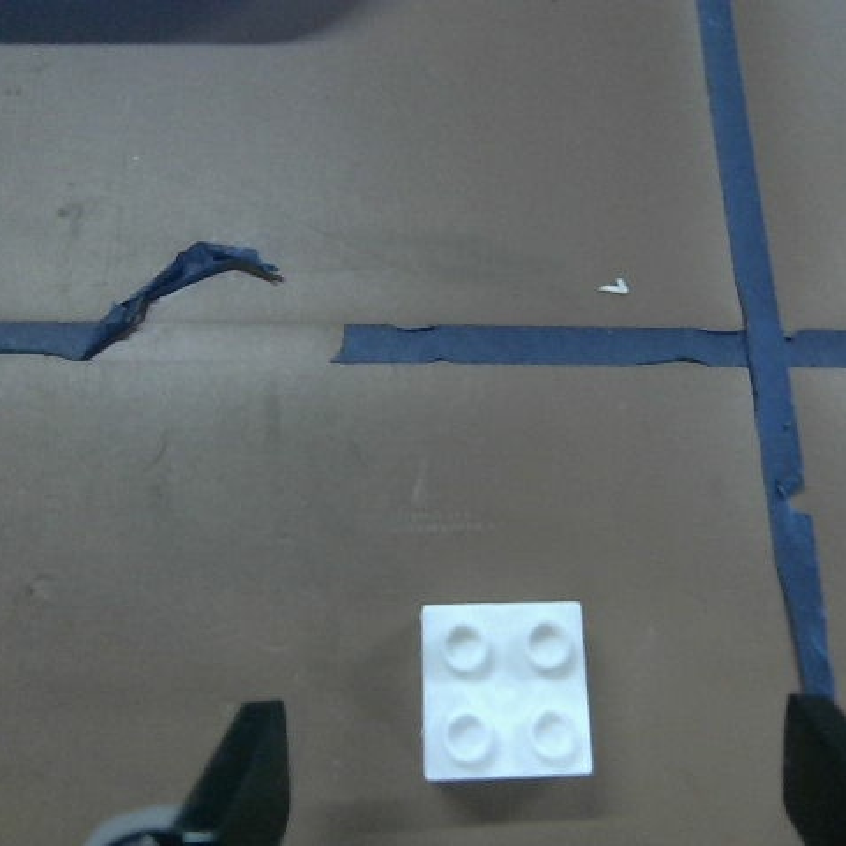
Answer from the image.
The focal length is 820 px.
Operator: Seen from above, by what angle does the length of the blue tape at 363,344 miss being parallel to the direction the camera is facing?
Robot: 89 deg.
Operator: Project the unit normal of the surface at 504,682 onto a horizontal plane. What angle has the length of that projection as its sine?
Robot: 1 deg.
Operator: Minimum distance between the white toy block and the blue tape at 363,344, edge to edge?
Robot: 6.0 cm.
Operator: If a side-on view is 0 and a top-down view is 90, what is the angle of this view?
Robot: 73 deg.
